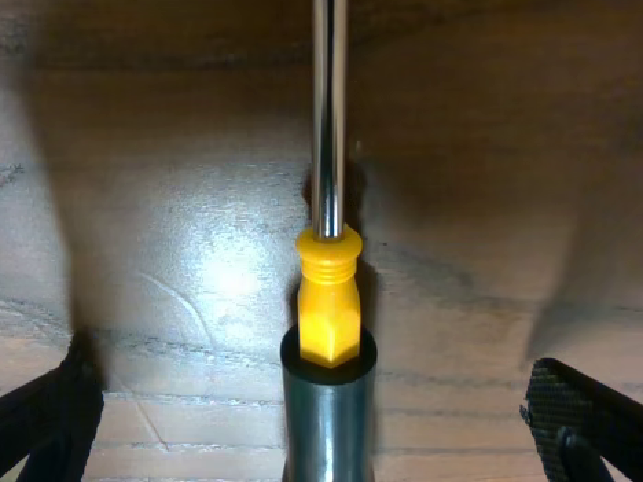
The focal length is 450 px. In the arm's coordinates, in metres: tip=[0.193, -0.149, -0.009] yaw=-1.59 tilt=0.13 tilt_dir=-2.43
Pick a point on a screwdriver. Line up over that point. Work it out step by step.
Screwdriver: at (327, 297)
Where the gripper would land: (308, 396)
Gap right in the picture ≈ 0.002 m
Gap up in the picture ≈ 0.032 m
Picture right, in the arm's axes = (cos(yaw), sin(yaw)) = (cos(-1.59), sin(-1.59)) = (-0.019, -1.000)
Picture up, in the arm's axes = (-sin(yaw), cos(yaw)) = (1.000, -0.019)
Move = gap right × picture right + gap up × picture up = 0.002 × (-0.019, -1.000) + 0.032 × (1.000, -0.019) = (0.032, -0.003) m
New position = tip + move = (0.193, -0.149) + (0.032, -0.003) = (0.225, -0.152) m
Length of the move = √(0.032² + (-0.003)²) = 0.032 m
Lined up already (within 0.02 m)? 0.032 ≥ 0.02, so no
